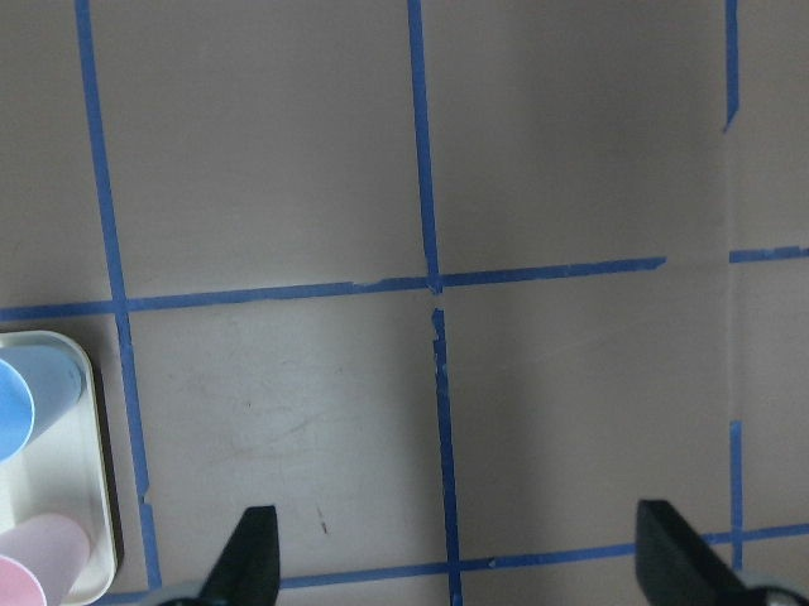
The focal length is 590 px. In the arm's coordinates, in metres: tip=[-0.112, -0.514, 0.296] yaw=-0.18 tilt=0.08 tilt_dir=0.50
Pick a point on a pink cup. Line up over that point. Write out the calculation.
Pink cup: pixel (46, 549)
Going straight down, the gripper lands at: (404, 353)
Error right in the image ≈ -0.256 m
Error up in the image ≈ -0.123 m
Image right, in the arm's axes = (cos(yaw), sin(yaw)) = (cos(-0.18), sin(-0.18)) = (0.984, -0.179)
Image up, in the arm's axes = (-sin(yaw), cos(yaw)) = (0.179, 0.984)
Move = error right * image right + error up * image up = -0.256 * (0.984, -0.179) + (-0.123) * (0.179, 0.984) = (-0.274, -0.075) m
Target = tip + move = (-0.112, -0.514) + (-0.274, -0.075) = (-0.386, -0.589) m
Distance to move = sqrt((-0.274)^2 + (-0.075)^2) = 0.284 m
Already lined up (within 0.02 m)? 0.284 >= 0.02, so no
